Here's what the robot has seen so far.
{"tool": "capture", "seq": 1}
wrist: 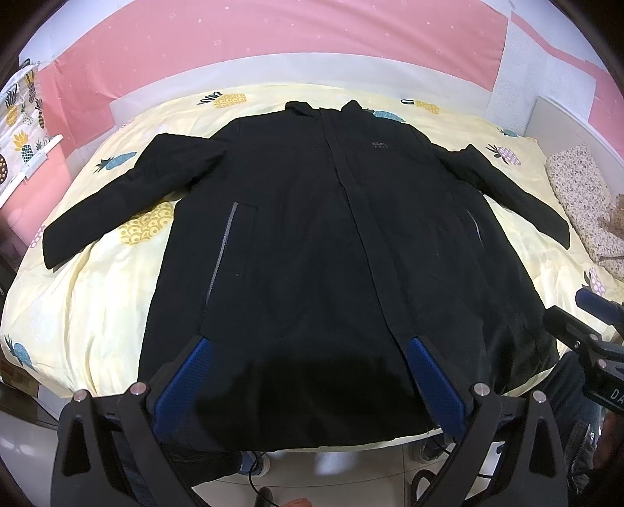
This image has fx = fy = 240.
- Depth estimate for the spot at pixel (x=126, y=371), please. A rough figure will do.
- 189mm.
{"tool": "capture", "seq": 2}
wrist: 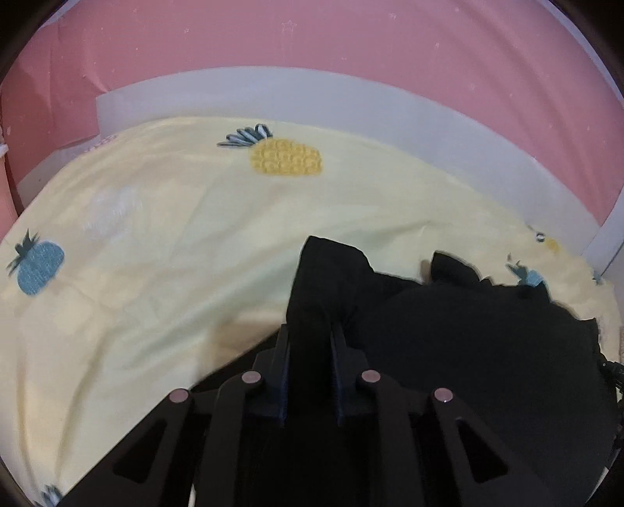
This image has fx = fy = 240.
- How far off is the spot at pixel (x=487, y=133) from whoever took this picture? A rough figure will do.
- 334mm.
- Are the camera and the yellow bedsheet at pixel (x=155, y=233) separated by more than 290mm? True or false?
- False.
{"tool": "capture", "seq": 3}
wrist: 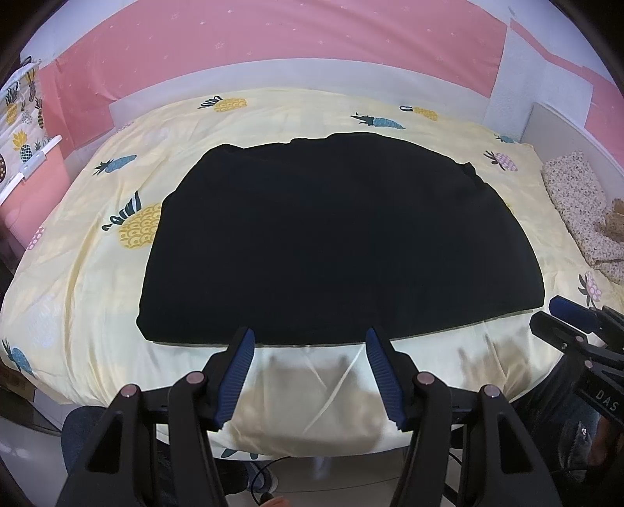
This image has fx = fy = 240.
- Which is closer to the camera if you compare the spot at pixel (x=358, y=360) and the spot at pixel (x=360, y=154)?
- The spot at pixel (x=358, y=360).
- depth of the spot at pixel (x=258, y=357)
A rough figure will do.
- 220mm.
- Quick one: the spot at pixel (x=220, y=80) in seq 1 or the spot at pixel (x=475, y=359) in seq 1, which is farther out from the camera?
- The spot at pixel (x=220, y=80) in seq 1.
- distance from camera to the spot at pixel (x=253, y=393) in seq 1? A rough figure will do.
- 167mm.
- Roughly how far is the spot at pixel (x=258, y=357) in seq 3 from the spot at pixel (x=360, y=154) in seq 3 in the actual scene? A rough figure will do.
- 288mm.
